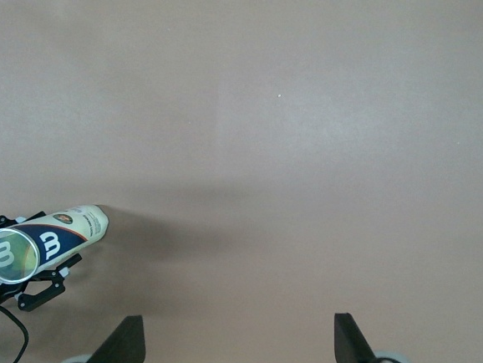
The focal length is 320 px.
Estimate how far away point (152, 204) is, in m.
0.613
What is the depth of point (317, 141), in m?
0.590
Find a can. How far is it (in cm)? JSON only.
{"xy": [27, 247], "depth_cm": 45.5}
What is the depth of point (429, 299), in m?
0.629
